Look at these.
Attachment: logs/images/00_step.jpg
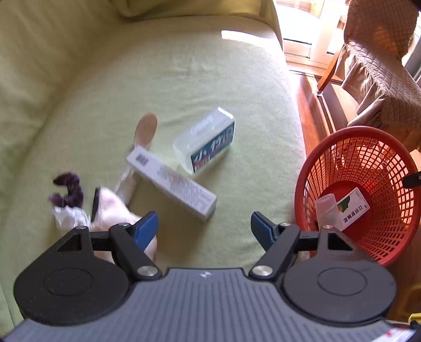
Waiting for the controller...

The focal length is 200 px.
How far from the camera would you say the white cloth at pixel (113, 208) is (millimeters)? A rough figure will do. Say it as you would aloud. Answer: One hundred ninety-four millimetres.
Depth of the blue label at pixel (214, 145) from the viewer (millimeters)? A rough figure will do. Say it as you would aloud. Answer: Two hundred fifty-six millimetres.
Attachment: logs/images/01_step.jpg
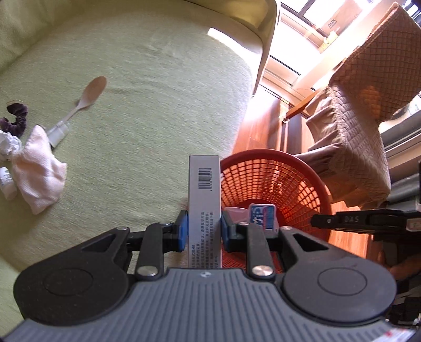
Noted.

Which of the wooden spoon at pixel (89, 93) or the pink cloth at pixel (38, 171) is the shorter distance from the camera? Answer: The pink cloth.
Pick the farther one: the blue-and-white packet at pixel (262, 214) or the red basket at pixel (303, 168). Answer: The blue-and-white packet.
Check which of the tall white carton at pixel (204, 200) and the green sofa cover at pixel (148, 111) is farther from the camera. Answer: The green sofa cover.
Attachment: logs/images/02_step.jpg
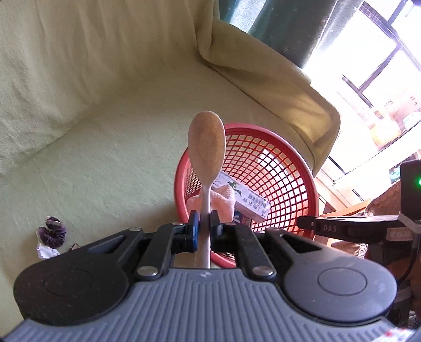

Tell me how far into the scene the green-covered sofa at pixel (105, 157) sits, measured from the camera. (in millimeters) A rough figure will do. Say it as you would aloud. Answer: Three hundred seventy-one millimetres.
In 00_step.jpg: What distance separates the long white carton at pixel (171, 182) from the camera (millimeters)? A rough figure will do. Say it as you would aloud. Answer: Two hundred thirty-three millimetres.
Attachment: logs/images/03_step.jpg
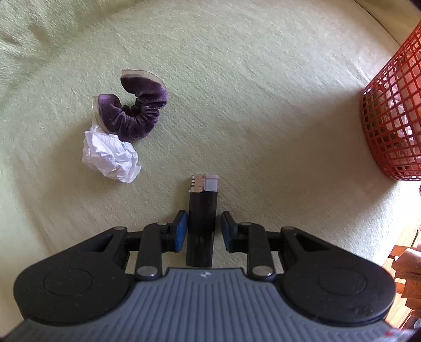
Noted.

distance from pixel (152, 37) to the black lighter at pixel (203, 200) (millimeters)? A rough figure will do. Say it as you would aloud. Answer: One hundred ninety-eight millimetres.
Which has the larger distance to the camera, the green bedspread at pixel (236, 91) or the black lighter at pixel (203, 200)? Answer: The green bedspread.
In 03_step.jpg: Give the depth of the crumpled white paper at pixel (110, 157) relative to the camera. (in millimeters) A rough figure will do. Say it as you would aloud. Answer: One hundred thirty-one millimetres.
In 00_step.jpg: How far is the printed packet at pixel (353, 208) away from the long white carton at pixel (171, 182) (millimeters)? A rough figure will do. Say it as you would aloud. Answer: Three hundred forty-seven millimetres.
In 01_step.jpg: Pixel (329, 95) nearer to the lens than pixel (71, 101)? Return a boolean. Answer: False
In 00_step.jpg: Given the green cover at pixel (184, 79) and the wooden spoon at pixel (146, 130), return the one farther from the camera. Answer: The green cover.
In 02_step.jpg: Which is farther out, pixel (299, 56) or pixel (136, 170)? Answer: Pixel (299, 56).
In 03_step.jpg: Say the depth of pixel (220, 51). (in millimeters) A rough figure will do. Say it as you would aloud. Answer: One hundred eighty-six millimetres.
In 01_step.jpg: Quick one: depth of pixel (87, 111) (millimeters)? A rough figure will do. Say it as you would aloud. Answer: Two hundred sixty-four millimetres.
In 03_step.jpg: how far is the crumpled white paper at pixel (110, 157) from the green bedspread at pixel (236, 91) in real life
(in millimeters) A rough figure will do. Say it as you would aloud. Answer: One hundred twenty-nine millimetres.
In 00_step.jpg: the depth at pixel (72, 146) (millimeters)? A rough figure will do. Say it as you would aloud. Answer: Two hundred ninety-four millimetres.
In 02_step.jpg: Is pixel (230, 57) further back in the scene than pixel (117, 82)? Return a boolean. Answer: True
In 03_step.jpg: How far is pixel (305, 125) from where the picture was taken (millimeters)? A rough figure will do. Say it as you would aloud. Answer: One hundred seventy-four millimetres.
